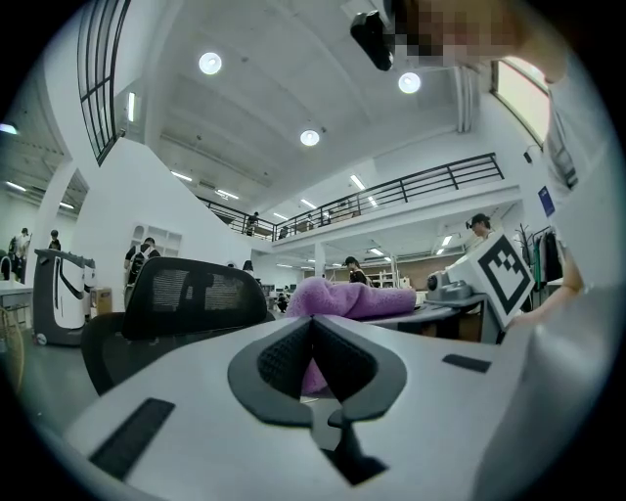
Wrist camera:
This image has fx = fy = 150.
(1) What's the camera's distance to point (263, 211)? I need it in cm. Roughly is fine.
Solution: approximately 752 cm
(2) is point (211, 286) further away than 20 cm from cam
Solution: yes
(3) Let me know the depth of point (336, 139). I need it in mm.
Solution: approximately 4231 mm
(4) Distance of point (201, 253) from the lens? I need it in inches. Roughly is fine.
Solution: approximately 101 in
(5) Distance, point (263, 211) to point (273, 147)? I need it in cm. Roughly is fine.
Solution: approximately 355 cm
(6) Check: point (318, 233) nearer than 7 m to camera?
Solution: yes
